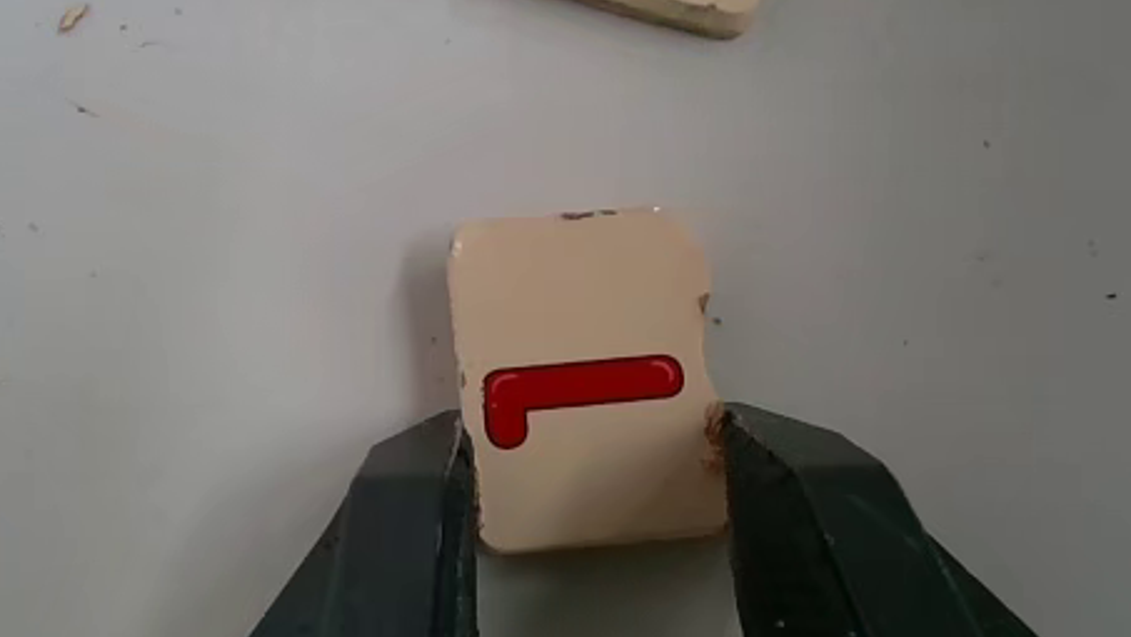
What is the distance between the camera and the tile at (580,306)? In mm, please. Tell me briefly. The tile at (580,306) is at a depth of 100 mm.
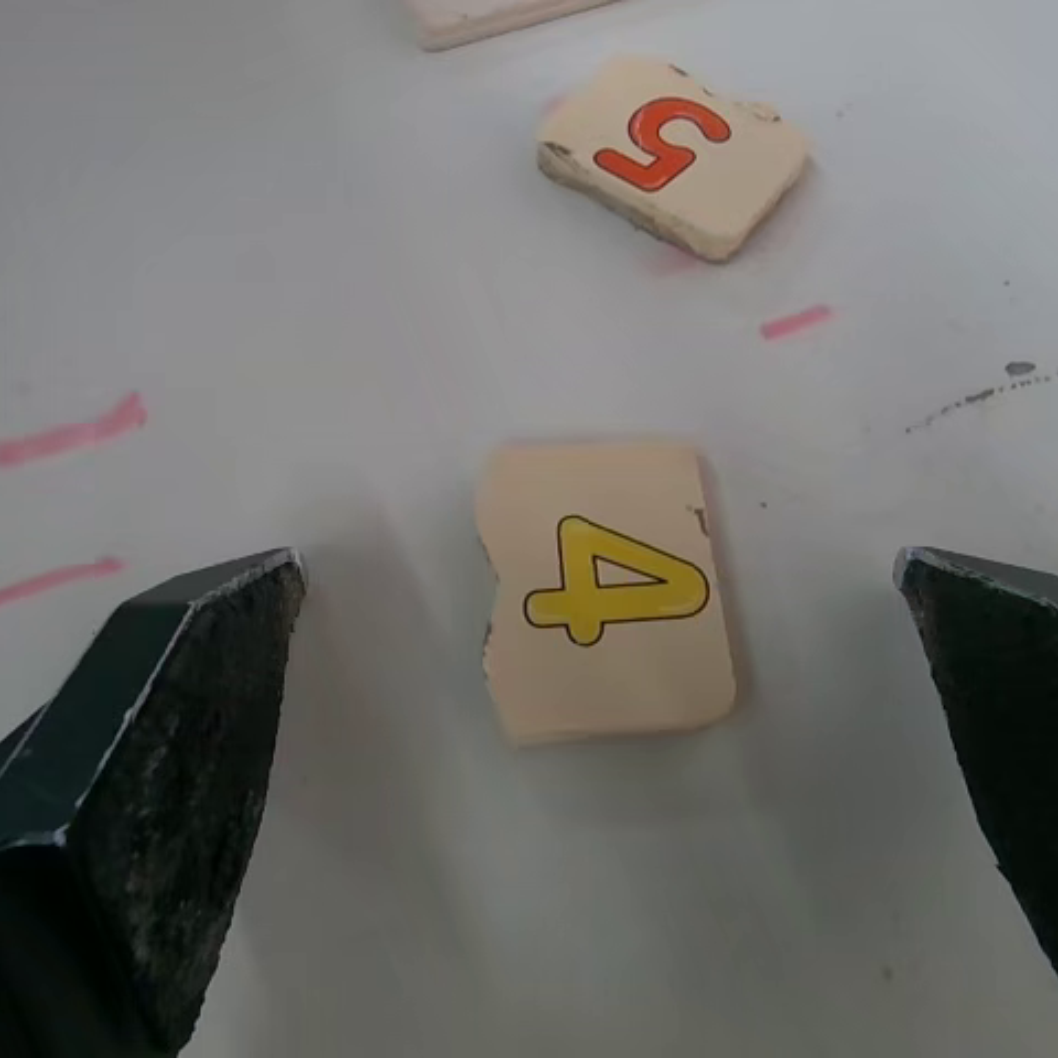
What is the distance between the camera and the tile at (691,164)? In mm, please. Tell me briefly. The tile at (691,164) is at a depth of 126 mm.
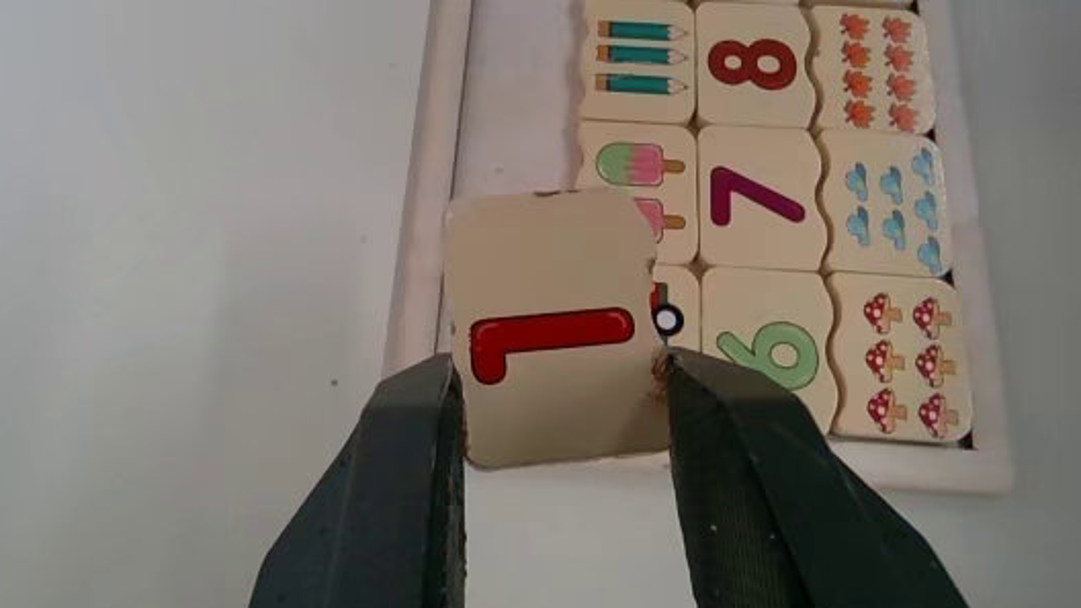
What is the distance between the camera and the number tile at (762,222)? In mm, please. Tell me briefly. The number tile at (762,222) is at a depth of 180 mm.
